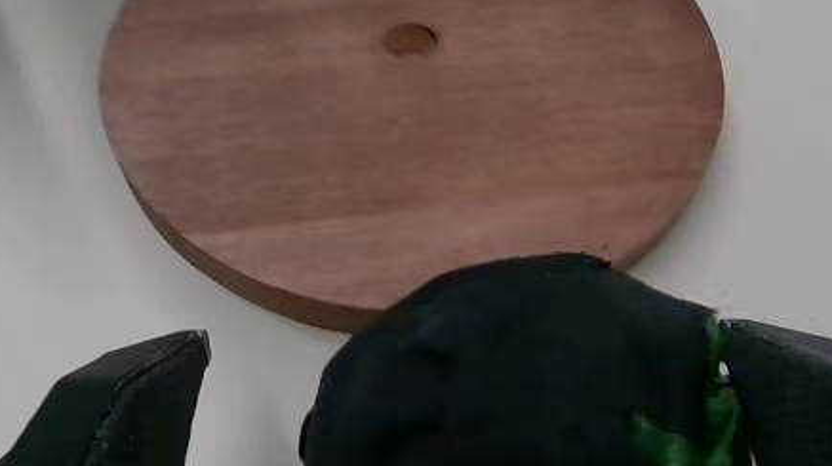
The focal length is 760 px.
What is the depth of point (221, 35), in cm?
17.7
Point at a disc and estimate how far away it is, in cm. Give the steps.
Position in the image: (383, 82)
Opposite edges: (116, 154), (704, 21)
Apparent size = sqrt((704 - 116)^2 + (154 - 21)^2) = 603 px
Actual size: about 14.2 cm
Distance = focal length * actual size / apparent size = 760 * 14.2 / 603 = 17.9 cm
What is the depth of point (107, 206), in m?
0.162
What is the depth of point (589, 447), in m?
0.079
